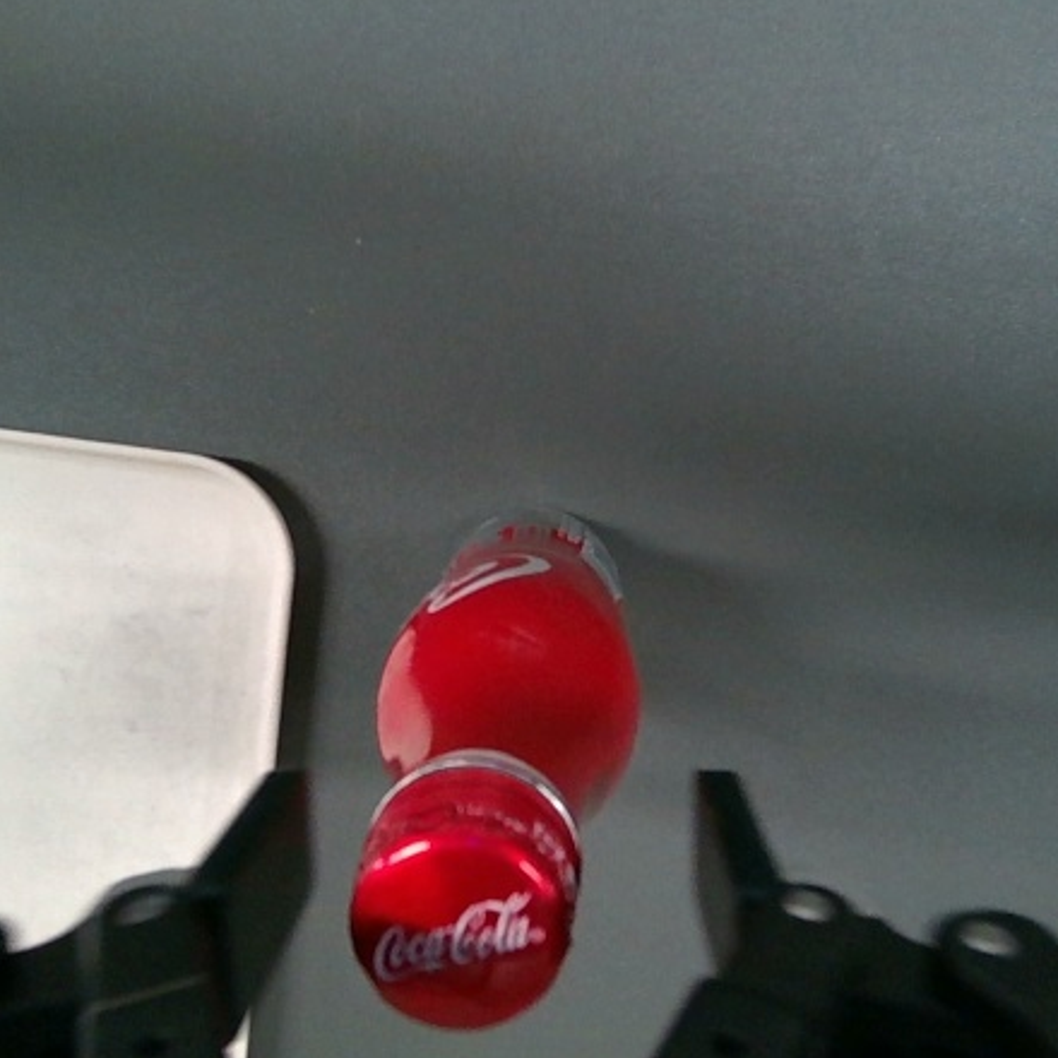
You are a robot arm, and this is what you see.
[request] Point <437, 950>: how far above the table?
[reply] About 0.172 meters.
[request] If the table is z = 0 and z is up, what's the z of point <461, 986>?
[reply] About 0.173 meters.
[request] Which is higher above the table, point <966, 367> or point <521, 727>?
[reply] Point <521, 727>.
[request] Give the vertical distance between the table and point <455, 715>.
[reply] About 0.121 meters.
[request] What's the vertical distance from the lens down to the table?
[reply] About 0.277 meters.
